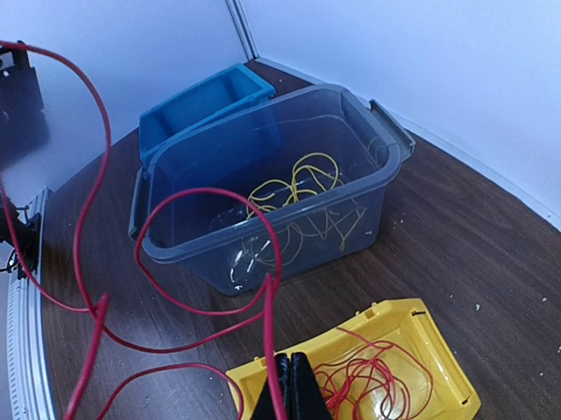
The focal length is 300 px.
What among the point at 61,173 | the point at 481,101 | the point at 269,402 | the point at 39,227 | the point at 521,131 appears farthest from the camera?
the point at 61,173

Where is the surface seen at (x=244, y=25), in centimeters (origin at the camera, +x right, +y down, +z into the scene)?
(-11.5, -51.5, 72.7)

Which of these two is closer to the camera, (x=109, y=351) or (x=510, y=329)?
(x=510, y=329)

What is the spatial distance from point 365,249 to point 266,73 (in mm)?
554

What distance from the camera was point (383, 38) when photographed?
39.7 centimetres

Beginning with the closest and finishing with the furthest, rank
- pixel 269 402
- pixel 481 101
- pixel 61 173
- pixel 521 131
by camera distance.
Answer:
1. pixel 269 402
2. pixel 521 131
3. pixel 481 101
4. pixel 61 173

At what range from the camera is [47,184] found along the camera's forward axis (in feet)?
2.15

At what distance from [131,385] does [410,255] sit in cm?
36.8

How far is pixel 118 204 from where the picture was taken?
20.11 inches

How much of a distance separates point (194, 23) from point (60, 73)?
37.2 cm

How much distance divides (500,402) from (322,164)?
34.5cm

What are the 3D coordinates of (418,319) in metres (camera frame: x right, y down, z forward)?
(0.115, 0.097, 0.227)

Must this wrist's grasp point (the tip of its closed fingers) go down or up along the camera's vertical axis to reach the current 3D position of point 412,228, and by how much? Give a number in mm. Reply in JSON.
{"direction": "up", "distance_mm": 30}

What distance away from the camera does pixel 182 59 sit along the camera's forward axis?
70.8cm

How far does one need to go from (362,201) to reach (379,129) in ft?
0.22

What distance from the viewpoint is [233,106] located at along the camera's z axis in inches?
15.28

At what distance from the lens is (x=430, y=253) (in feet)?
1.00

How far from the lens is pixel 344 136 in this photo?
0.34 m

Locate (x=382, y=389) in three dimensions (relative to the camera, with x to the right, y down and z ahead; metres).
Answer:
(0.091, 0.169, 0.230)

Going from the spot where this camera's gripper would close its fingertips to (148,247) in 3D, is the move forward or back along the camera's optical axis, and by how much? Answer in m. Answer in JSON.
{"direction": "forward", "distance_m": 0.147}

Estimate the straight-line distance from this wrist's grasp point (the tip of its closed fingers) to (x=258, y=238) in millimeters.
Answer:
160

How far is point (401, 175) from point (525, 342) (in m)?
0.27

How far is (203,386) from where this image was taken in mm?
274

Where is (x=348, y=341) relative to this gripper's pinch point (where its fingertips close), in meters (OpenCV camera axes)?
(0.050, 0.055, 0.131)

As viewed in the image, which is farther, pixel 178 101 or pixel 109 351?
pixel 178 101

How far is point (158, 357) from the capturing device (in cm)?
30.6
